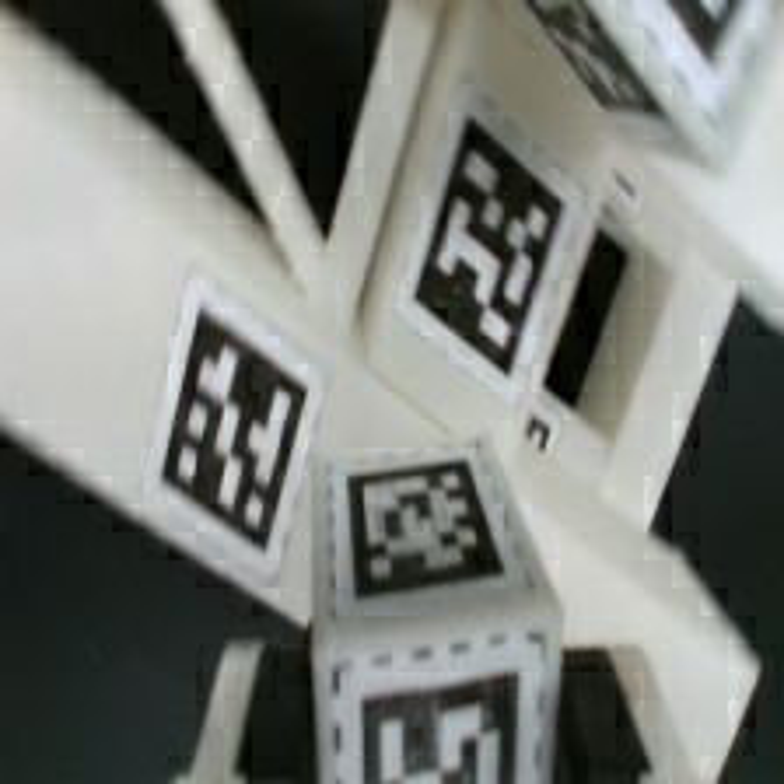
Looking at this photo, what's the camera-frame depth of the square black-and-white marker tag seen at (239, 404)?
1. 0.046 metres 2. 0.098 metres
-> 2. 0.098 metres
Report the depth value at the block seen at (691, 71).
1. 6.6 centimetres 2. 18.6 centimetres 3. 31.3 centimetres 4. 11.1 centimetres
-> 1. 6.6 centimetres
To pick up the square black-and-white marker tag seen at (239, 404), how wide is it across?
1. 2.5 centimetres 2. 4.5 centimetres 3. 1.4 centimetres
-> 1. 2.5 centimetres
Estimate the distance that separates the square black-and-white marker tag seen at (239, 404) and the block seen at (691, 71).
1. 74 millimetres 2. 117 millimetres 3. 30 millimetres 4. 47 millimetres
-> 1. 74 millimetres
